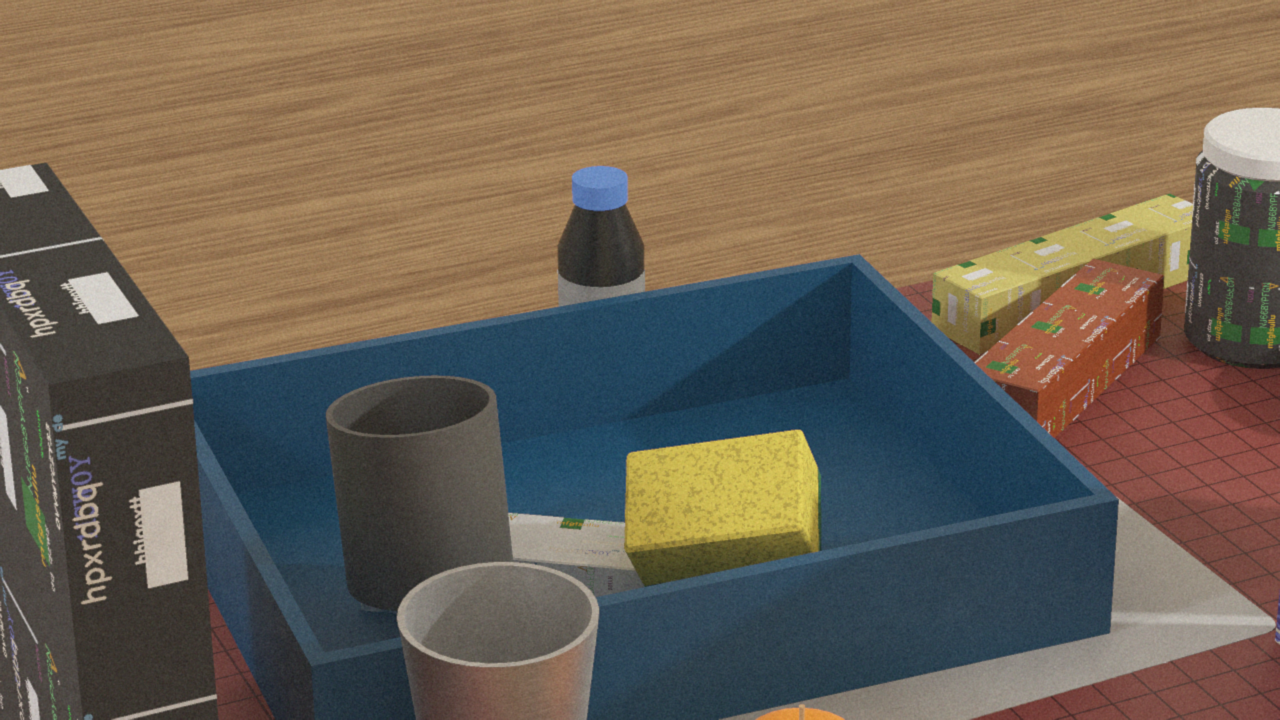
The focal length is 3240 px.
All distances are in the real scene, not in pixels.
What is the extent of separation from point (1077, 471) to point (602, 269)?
30.9 centimetres

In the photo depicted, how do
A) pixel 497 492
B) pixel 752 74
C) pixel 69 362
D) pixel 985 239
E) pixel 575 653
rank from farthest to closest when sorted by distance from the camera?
pixel 752 74 > pixel 985 239 > pixel 497 492 > pixel 575 653 > pixel 69 362

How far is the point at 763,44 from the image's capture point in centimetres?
450.8

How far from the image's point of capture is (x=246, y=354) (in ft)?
12.029

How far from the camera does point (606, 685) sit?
148.8 centimetres

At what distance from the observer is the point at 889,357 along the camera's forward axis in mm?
1765

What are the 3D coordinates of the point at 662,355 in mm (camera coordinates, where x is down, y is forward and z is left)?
(-2, 1773, -12)

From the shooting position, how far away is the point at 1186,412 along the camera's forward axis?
1.792 m

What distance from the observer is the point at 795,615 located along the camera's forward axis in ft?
4.956

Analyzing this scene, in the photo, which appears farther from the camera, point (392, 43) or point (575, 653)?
point (392, 43)

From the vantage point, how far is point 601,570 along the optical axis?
1.568 metres

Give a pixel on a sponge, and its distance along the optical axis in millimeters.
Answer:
(721,506), 1532 millimeters

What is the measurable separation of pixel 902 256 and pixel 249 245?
2.588 ft

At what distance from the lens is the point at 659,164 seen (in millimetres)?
4137

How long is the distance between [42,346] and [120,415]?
1.61 inches

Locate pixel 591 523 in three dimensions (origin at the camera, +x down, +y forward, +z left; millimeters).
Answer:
(81, 1604, 24)

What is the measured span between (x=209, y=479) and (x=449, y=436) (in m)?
0.154

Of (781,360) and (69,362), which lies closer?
(69,362)
